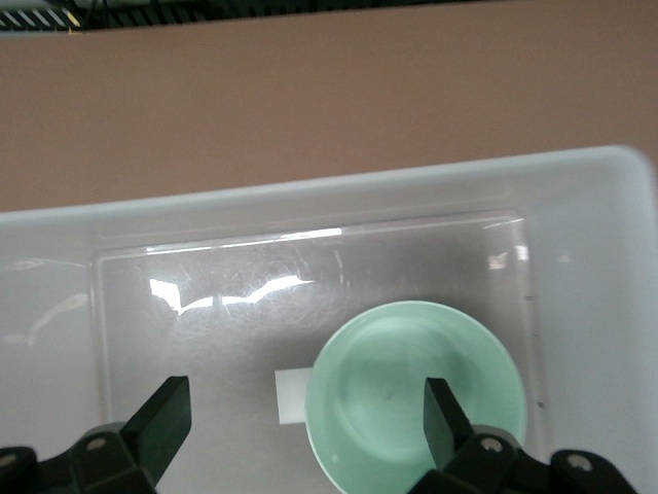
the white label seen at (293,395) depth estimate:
27 cm
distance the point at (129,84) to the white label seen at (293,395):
25 cm
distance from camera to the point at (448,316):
24 cm
